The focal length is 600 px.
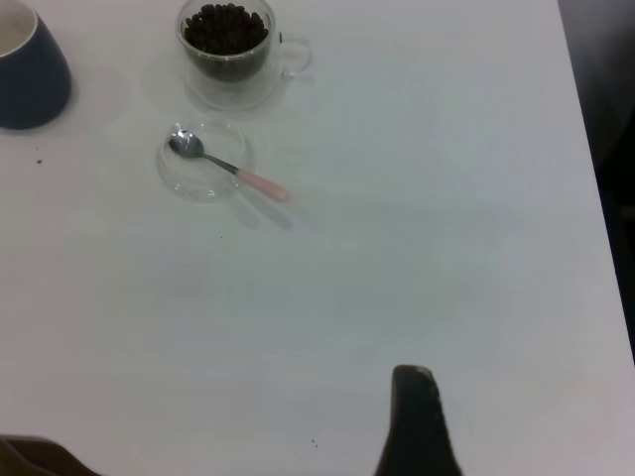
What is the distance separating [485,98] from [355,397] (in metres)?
0.331

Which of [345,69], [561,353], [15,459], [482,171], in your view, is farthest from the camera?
[345,69]

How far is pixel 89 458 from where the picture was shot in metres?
0.436

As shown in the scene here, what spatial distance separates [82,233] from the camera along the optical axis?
1.713ft

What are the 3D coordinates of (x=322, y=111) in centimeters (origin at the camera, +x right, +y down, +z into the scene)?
(1.0, -13.1, 59.3)

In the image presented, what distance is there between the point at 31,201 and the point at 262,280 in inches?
8.61

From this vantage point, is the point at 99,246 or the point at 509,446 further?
the point at 99,246

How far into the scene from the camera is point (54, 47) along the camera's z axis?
21.24 inches

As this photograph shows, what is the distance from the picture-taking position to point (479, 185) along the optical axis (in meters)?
0.555

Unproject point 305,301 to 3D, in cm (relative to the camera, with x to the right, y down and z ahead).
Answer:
(-0.6, 4.8, 49.6)

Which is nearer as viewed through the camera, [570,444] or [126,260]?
[570,444]

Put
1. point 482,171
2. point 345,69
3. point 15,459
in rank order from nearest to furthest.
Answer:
1. point 15,459
2. point 482,171
3. point 345,69

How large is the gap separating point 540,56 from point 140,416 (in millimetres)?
522

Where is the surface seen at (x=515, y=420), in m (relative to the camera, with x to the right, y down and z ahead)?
(0.152, 0.132, 0.454)

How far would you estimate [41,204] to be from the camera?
1.756ft

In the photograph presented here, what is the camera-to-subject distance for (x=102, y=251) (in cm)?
51.4

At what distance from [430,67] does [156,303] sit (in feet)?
1.191

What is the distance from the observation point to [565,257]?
522 mm

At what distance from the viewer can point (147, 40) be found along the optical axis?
0.633 meters

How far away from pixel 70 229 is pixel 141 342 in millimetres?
126

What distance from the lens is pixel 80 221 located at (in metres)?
0.528

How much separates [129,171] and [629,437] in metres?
0.466

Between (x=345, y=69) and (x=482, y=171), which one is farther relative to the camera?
(x=345, y=69)
